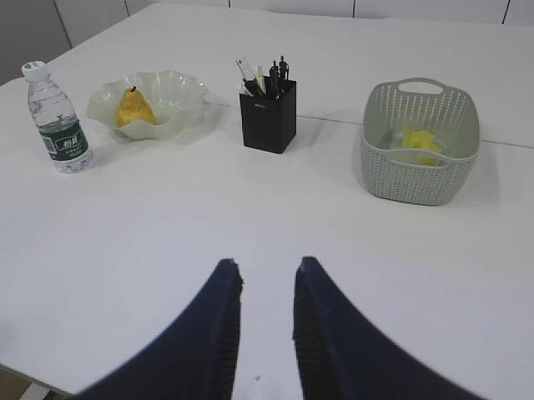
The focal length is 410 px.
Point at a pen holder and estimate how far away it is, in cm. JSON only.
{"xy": [269, 120], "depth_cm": 66.0}
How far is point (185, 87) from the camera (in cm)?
82.5
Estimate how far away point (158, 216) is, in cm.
58.8
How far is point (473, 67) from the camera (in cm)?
90.9
